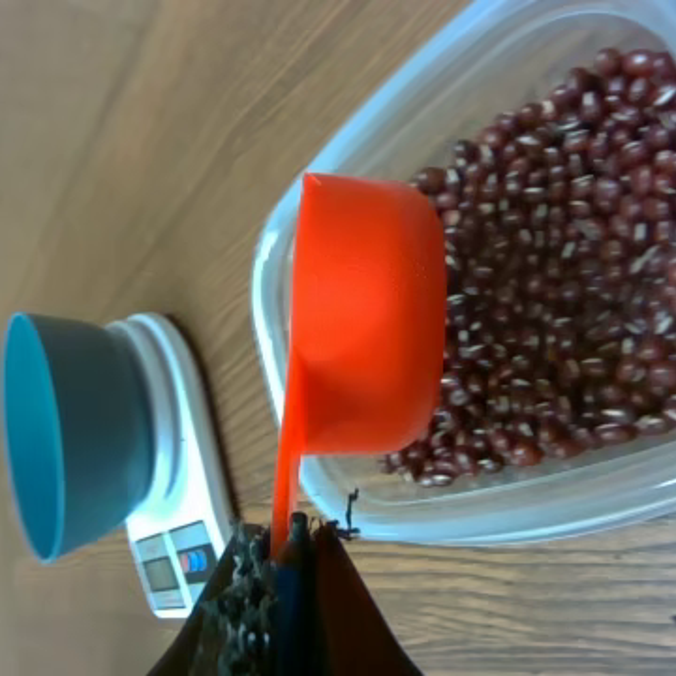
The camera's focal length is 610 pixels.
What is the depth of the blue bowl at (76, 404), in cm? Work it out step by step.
Physical size ≈ 13.9 cm
Edge pixels: (62, 319), (92, 541)
Apparent size = √((92 - 62)² + (541 - 319)²) = 224 px
Depth = focal length × physical size / apparent size = 610 × 13.9 / 224 = 37.9 cm
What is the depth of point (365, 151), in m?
0.177
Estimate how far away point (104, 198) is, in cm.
56.8
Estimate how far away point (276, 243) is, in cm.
20.9
